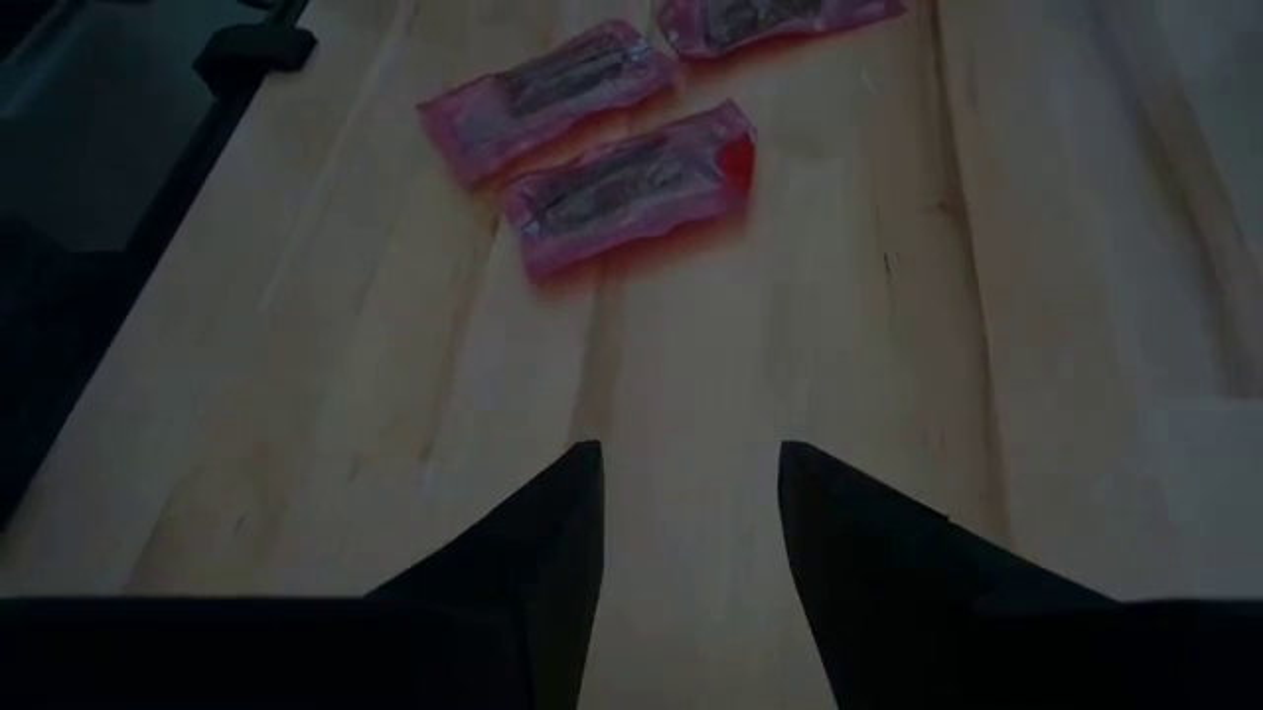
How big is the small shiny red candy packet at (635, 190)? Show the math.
Physical span ≈ 10.2 cm
Edge pixels: (518, 232), (754, 148)
Apparent span = √((754 - 518)² + (232 - 148)²) = 251 px
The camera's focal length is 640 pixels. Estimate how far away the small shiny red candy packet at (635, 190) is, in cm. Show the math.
Depth = focal length · physical span / apparent span = 640 · 10.2 / 251 = 26.0 cm
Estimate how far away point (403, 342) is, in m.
0.24
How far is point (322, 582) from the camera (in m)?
0.20
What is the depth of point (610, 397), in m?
0.22
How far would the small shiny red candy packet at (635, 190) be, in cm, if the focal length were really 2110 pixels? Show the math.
Depth = focal length · physical span / apparent span = 2110 · 10.2 / 251 = 85.7 cm
